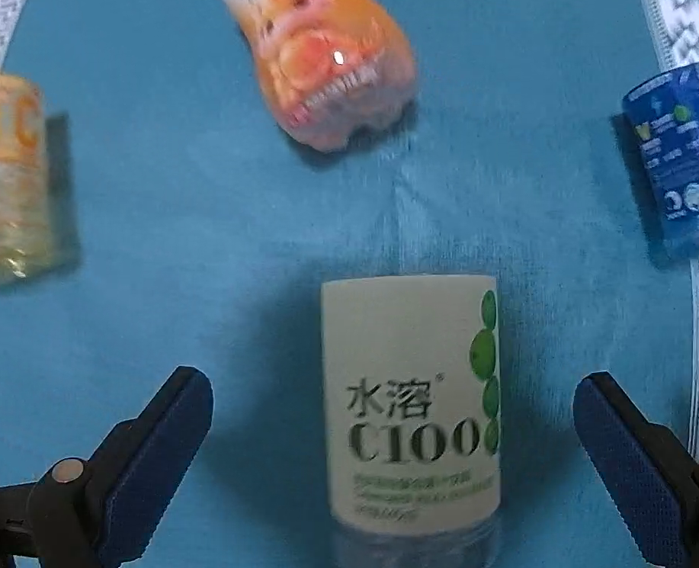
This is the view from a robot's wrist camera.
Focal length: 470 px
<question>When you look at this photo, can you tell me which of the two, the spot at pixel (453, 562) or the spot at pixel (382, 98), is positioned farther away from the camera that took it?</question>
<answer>the spot at pixel (382, 98)</answer>
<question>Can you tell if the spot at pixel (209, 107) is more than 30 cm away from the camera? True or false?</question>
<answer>false</answer>
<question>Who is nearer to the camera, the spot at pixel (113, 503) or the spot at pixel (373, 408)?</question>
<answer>the spot at pixel (113, 503)</answer>
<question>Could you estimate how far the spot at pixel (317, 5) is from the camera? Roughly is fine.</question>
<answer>approx. 14 cm</answer>
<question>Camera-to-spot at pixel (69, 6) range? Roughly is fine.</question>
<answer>approx. 20 cm</answer>
